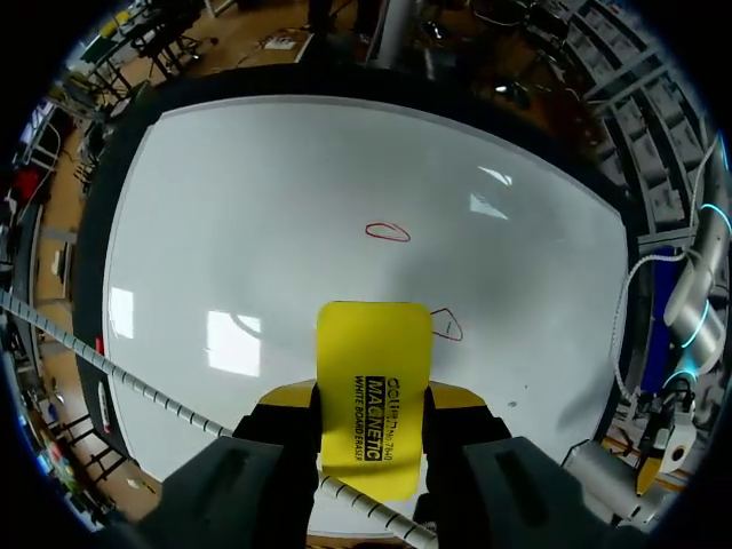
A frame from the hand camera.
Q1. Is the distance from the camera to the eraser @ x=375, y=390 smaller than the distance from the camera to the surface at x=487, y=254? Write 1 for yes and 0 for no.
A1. 1

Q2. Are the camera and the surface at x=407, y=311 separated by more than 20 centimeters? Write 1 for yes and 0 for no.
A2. 0

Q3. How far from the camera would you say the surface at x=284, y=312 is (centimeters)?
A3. 20.7

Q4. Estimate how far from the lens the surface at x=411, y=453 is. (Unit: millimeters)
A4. 87

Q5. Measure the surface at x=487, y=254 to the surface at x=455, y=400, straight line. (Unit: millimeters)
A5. 189

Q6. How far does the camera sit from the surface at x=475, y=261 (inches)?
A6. 9.1

